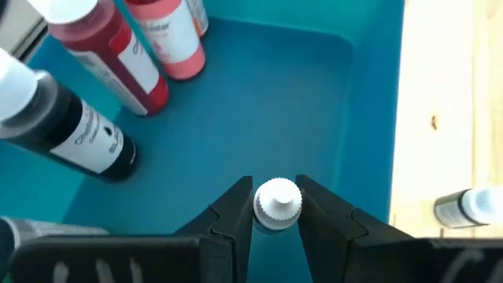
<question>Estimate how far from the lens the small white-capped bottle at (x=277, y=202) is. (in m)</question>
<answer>Roughly 0.085 m</answer>
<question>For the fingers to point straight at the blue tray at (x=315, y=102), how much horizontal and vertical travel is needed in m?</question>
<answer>0.035 m right / 0.020 m up</answer>
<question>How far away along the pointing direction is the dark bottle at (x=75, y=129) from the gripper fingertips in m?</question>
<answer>Roughly 0.020 m</answer>
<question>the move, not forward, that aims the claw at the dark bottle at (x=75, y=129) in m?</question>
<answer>0.096 m left / 0.020 m up</answer>
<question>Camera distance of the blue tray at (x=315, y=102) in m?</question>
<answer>Roughly 0.188 m</answer>
